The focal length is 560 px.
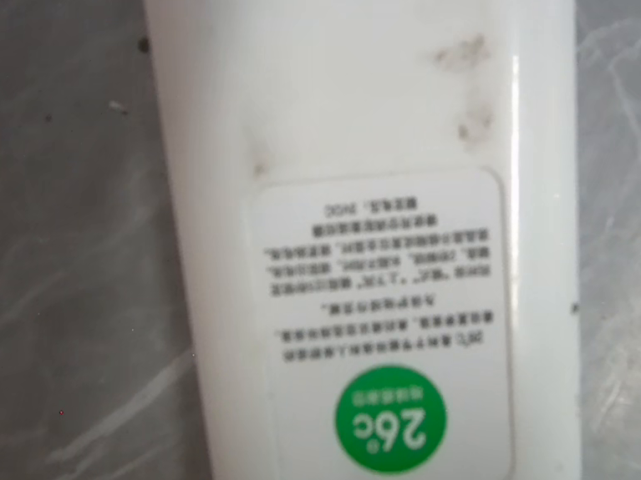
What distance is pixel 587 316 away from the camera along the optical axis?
86 mm

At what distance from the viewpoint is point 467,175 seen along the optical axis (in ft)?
0.223

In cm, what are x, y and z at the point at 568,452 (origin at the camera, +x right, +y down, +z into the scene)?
(3.5, 2.8, 7.5)

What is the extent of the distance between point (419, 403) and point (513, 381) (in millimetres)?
13

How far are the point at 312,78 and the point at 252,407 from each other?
4.1 cm

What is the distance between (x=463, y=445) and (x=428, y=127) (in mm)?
40

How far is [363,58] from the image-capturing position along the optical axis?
6.8 cm

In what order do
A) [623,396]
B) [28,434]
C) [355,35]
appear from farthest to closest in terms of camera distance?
[28,434] > [623,396] > [355,35]

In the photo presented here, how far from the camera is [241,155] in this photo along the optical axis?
0.072 meters

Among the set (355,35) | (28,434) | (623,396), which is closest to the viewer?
(355,35)

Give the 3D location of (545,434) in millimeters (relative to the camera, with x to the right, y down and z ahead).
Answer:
(31, 25, 73)

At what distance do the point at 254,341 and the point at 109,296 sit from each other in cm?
3.7

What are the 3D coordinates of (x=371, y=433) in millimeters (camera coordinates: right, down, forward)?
(7, 24, 75)

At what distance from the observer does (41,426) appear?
0.108m

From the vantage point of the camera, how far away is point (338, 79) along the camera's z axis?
0.225 ft

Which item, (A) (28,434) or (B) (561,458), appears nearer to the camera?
(B) (561,458)

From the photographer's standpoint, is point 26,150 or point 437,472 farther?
point 26,150

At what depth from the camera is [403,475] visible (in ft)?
0.249

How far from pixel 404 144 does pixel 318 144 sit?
1.1cm

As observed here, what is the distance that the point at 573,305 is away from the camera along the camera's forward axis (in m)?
0.071

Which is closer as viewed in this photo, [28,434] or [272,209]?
[272,209]

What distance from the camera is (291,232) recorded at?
7.2 centimetres
